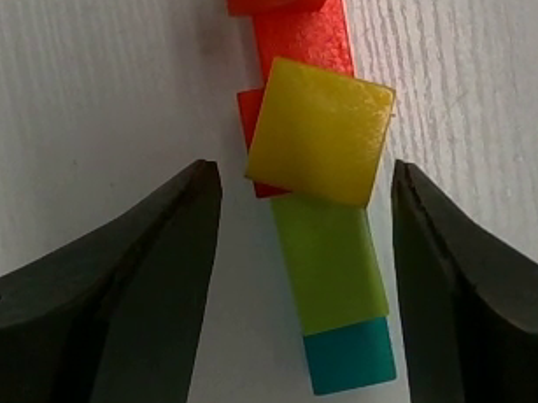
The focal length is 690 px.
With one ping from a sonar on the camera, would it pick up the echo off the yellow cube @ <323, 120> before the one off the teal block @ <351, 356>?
Yes
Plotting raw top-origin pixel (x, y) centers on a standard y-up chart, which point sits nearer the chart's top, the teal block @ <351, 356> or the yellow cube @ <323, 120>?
The teal block
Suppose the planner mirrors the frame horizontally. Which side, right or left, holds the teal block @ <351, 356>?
Left
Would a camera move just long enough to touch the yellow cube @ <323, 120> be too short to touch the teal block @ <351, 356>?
Yes
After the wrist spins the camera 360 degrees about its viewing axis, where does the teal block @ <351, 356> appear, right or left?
Right
